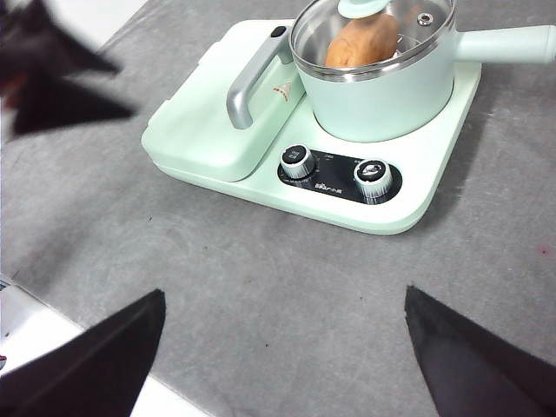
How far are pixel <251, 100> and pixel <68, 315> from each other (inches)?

13.4 inches

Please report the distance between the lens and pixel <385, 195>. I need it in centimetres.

36.1 centimetres

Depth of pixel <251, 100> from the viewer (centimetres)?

43.5 centimetres

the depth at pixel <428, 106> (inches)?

14.9 inches

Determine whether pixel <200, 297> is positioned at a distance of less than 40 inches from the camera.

yes

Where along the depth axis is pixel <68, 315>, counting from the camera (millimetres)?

476 millimetres

